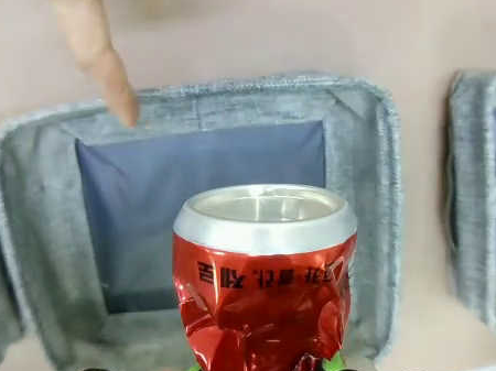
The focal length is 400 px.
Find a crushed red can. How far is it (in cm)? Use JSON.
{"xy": [265, 252], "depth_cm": 10.3}
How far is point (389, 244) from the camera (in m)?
0.28
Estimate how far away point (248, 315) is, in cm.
10.8
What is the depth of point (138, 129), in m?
0.31
